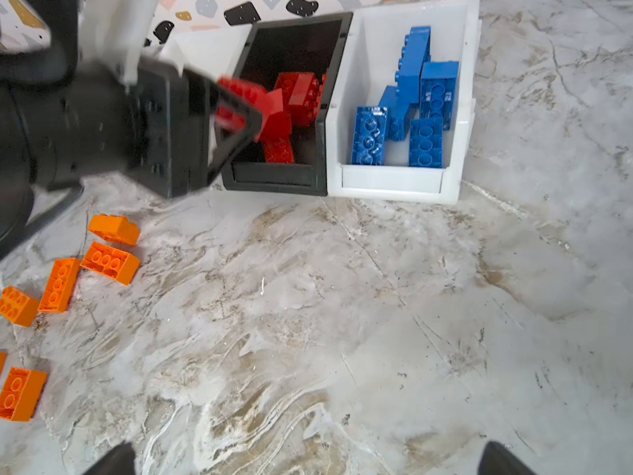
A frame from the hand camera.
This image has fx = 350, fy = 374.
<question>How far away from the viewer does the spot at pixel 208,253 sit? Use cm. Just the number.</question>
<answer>39.5</answer>
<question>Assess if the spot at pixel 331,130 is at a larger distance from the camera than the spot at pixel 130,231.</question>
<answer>no</answer>
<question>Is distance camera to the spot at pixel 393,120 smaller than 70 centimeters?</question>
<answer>yes</answer>
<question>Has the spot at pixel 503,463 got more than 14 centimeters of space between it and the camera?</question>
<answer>no</answer>
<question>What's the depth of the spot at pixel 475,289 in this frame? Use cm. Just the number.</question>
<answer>30.4</answer>
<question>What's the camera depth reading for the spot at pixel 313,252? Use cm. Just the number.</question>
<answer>36.1</answer>
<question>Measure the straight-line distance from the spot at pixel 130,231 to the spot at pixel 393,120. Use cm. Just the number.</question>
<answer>32.8</answer>
